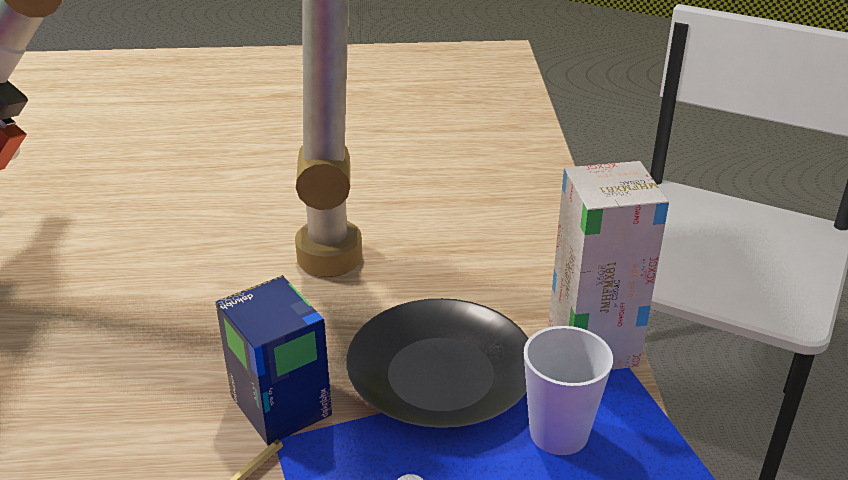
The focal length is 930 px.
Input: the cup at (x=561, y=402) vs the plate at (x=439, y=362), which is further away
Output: Comparing the cup at (x=561, y=402) with the plate at (x=439, y=362), the object at greater depth is the plate.
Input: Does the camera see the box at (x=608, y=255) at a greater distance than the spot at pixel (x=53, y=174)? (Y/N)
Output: N
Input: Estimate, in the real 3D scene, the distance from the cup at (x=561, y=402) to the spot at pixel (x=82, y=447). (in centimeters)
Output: The cup at (x=561, y=402) and the spot at pixel (x=82, y=447) sit about 42.1 centimetres from each other.
